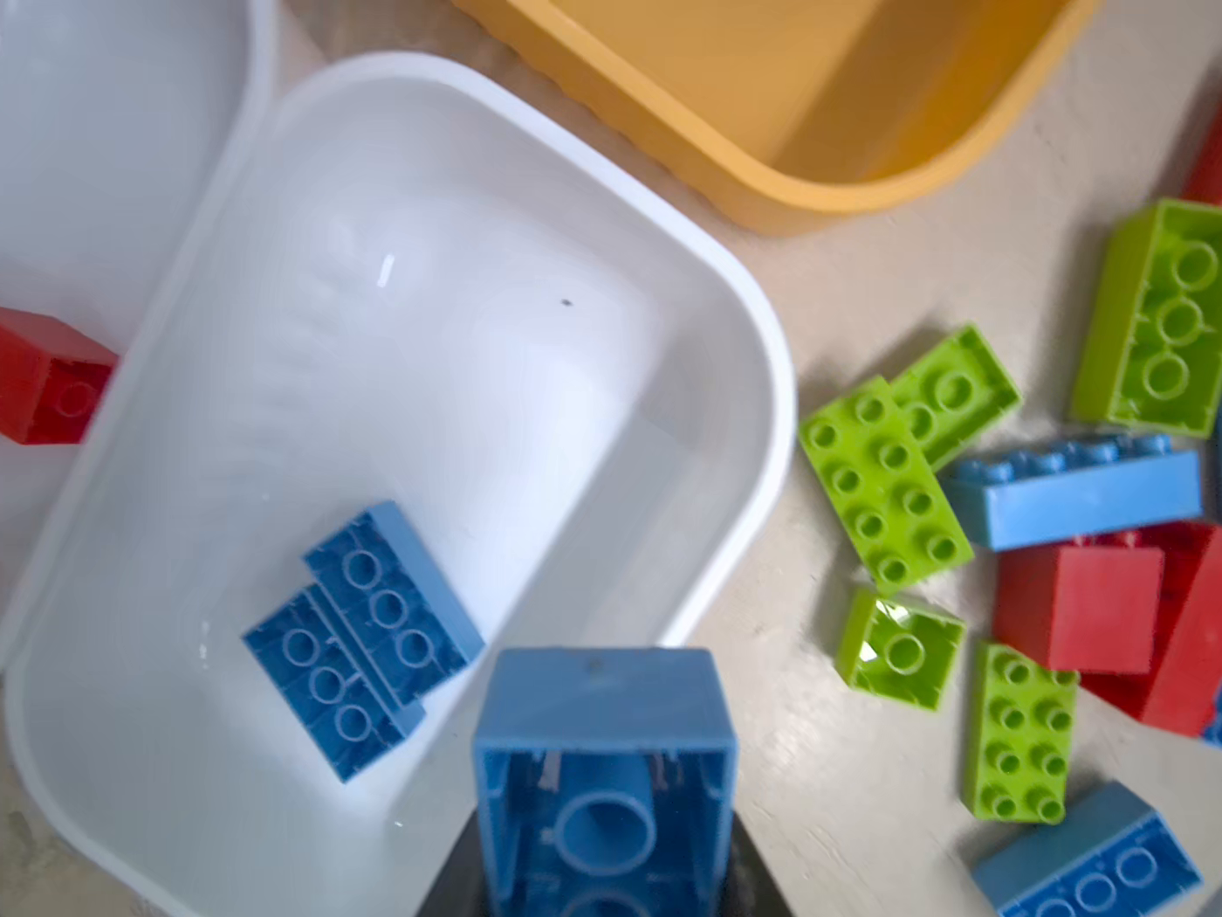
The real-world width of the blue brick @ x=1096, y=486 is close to 1.3 in.
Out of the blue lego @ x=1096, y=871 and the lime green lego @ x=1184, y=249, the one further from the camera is the blue lego.
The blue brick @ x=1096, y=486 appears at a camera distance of 7.2 in.
